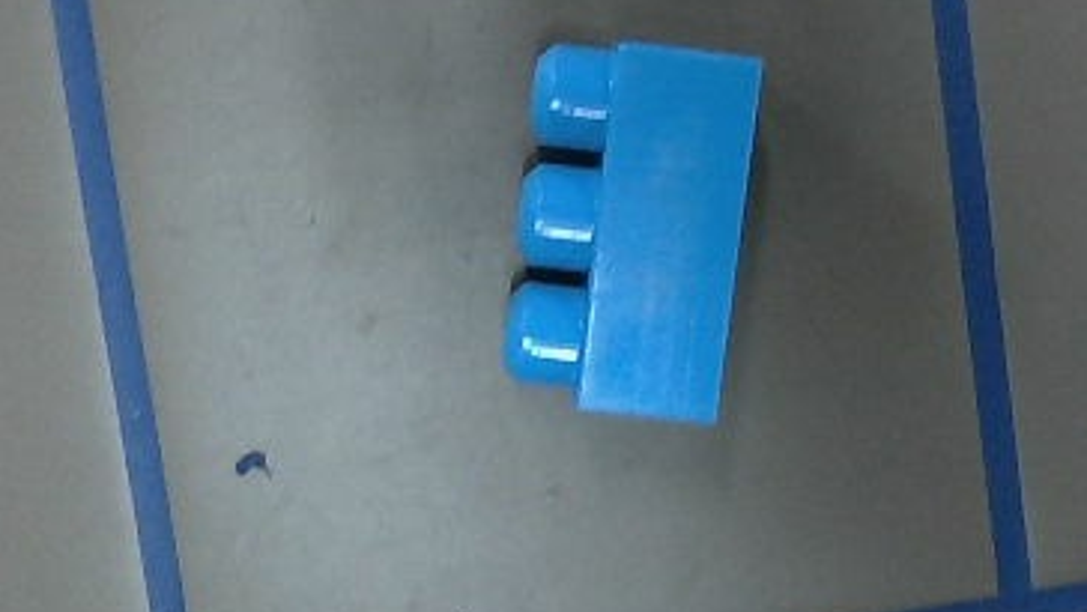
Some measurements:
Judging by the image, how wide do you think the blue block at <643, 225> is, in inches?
2.2 inches.

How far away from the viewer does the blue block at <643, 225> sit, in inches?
14.0 inches.

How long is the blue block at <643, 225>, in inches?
3.8 inches.

